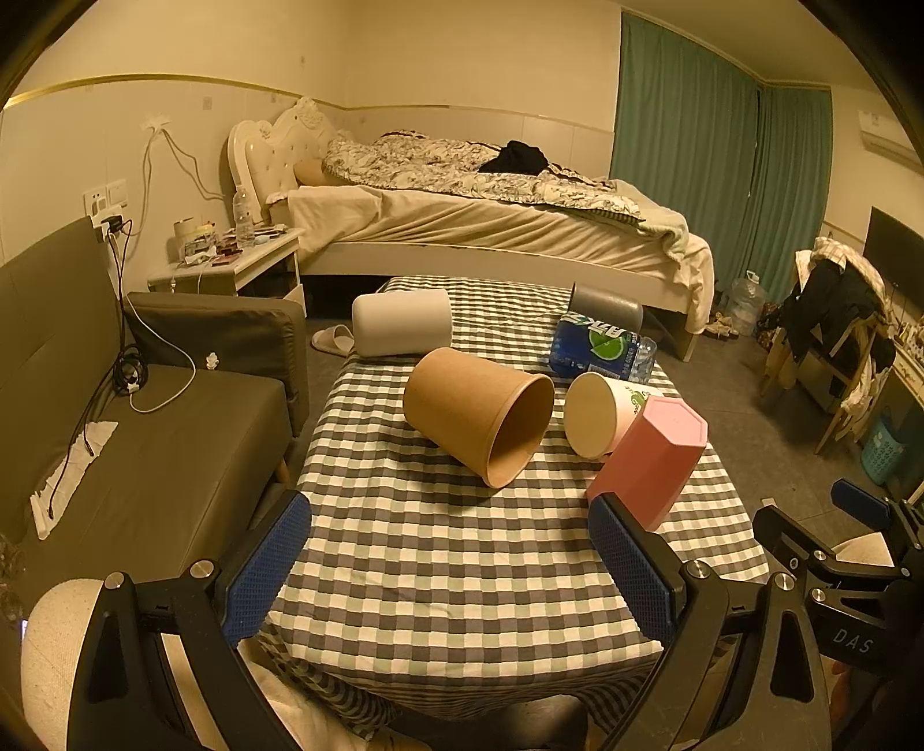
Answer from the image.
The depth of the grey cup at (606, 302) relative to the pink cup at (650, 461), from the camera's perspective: farther.
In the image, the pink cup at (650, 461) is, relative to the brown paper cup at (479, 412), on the right.
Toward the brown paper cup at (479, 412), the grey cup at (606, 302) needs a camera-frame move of 7.4 inches to the left, 5.2 inches down and 8.0 inches back.
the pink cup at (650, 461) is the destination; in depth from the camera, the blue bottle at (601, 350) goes closer
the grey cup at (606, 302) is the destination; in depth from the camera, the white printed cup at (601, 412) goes farther
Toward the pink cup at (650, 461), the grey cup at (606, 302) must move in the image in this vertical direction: down.
